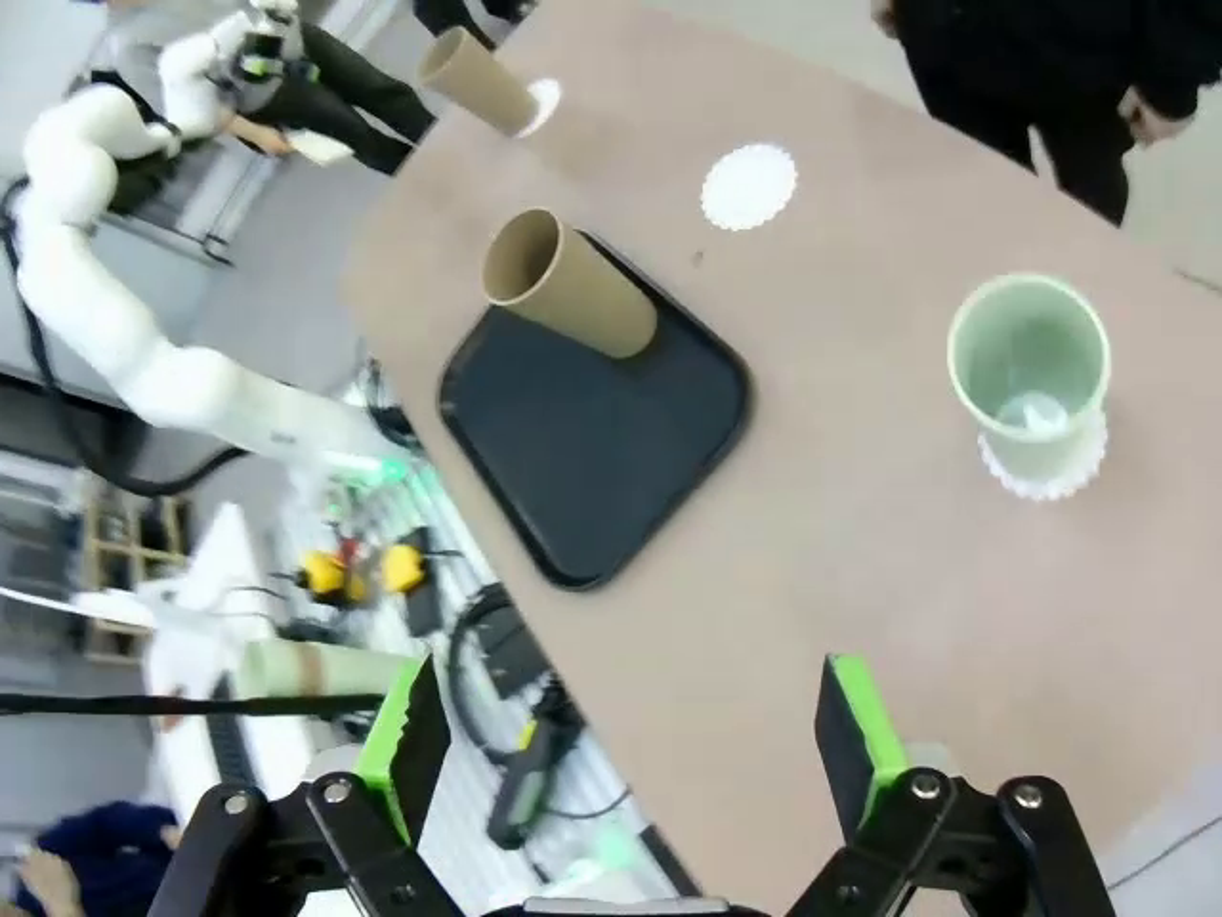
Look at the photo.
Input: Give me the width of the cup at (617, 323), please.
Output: About 2.9 in
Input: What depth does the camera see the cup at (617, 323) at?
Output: About 23.1 in
